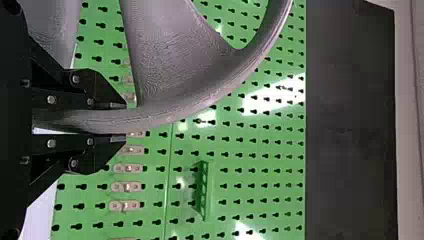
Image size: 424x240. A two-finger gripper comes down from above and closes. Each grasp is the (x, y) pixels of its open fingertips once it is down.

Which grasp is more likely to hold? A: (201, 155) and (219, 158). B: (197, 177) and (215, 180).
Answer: B

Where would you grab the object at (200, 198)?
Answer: [[195, 189], [216, 185]]

